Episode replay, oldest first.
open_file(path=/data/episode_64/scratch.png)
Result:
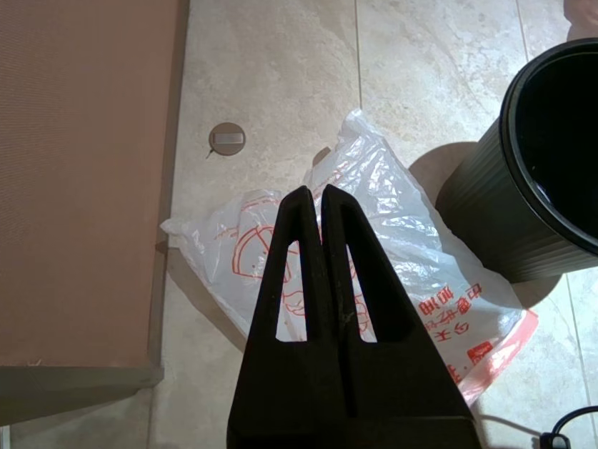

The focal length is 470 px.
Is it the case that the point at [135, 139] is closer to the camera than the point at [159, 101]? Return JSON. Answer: {"answer": true}
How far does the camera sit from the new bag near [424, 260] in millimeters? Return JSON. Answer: {"answer_mm": 598}
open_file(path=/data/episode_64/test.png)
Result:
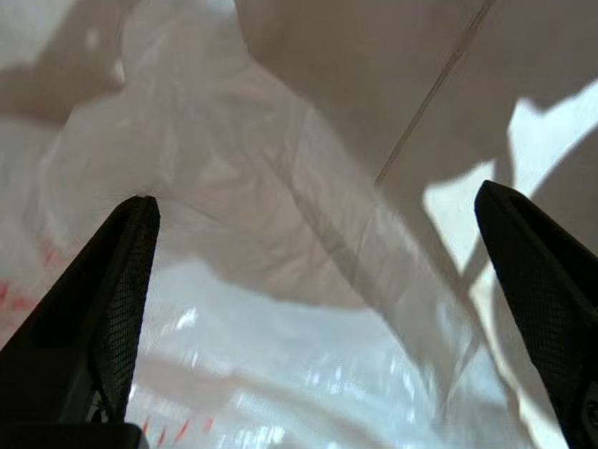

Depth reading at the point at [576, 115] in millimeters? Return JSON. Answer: {"answer_mm": 217}
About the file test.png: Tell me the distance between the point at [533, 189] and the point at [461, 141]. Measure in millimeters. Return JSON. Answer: {"answer_mm": 43}
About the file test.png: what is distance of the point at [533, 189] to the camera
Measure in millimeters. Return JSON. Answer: {"answer_mm": 237}
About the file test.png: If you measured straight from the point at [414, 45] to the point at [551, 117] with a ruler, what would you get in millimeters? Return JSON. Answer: {"answer_mm": 71}
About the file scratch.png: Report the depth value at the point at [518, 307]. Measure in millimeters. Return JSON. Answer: {"answer_mm": 649}
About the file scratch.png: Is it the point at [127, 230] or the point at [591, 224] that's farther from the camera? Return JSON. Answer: {"answer": "point at [591, 224]"}
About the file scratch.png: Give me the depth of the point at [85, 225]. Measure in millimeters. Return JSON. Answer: {"answer_mm": 392}
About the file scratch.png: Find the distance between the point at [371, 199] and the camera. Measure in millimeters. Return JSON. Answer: {"answer_mm": 605}
